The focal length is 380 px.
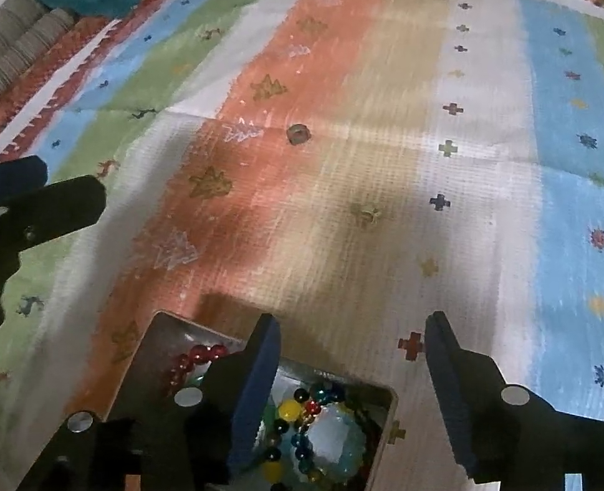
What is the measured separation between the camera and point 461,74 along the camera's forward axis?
35.1 centimetres

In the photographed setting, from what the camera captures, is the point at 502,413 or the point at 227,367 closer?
the point at 502,413

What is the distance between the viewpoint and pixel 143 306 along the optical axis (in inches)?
10.77

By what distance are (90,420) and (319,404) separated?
0.167 metres

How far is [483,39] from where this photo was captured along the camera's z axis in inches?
14.97

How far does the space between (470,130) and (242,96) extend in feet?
0.761

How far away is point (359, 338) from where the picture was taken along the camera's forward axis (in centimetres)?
24.6

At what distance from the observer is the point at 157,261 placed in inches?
11.45

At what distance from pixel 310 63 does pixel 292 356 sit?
0.310 meters

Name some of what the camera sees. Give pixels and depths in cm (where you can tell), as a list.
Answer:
- dark little bead [297,133]: 34.2 cm
- mixed-colour bead bracelet [297,423]

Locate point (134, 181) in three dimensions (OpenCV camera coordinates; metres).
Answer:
(-0.163, -0.060, 0.344)

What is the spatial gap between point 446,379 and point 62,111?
1.878 feet

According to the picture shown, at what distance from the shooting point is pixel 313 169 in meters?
0.319

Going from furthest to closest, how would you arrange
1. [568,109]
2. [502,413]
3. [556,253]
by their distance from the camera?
[568,109]
[556,253]
[502,413]

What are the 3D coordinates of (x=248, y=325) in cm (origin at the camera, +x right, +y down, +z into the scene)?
(-3.8, 5.5, 26.1)

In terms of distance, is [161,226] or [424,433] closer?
[424,433]

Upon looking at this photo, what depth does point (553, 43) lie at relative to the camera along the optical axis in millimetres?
367

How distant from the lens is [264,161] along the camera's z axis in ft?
1.085
